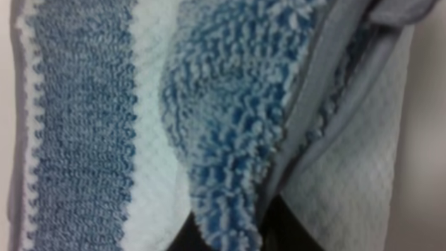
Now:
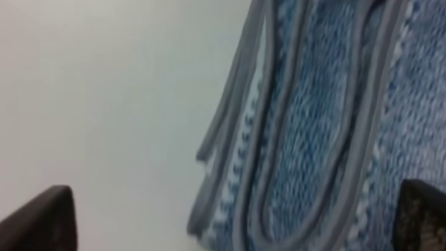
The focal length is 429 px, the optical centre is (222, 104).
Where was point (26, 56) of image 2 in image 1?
out of view
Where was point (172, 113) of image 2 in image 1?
out of view
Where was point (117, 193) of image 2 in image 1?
out of view
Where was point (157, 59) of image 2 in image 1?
out of view
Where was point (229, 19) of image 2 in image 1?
out of view
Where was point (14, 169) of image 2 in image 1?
out of view
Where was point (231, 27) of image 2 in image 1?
out of view
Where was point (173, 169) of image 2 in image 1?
out of view
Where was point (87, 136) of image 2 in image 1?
out of view
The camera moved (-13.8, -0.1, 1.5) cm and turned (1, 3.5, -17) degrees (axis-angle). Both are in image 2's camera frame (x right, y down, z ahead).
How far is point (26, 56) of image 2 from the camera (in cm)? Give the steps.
Same point in image 1: out of view, so can't triangulate
Depth by eye ≈ 21.2 cm
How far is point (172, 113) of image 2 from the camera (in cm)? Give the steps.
Same point in image 1: out of view, so can't triangulate
Depth by eye ≈ 21.1 cm
